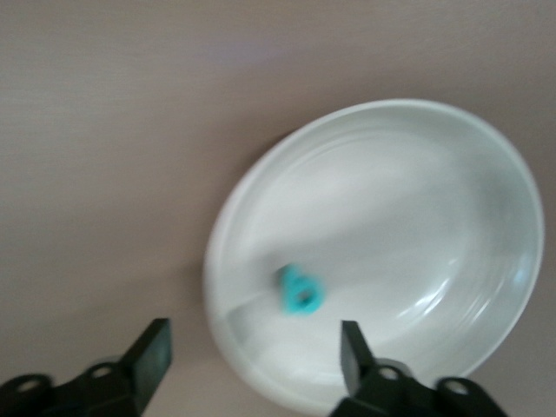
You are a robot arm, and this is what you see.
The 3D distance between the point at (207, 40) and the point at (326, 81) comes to 67 mm.
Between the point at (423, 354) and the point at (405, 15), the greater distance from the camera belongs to the point at (423, 354).
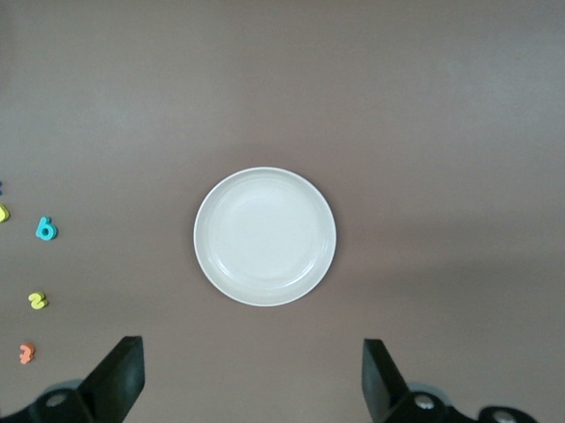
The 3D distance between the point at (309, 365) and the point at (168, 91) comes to 455 mm.
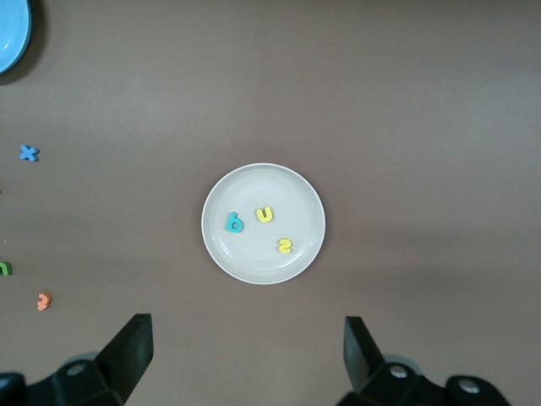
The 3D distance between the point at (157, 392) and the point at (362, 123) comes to 603 mm.
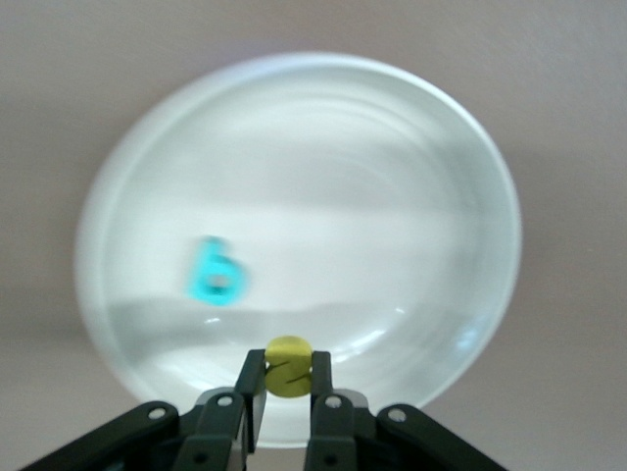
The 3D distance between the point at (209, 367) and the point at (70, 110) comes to 138 mm.
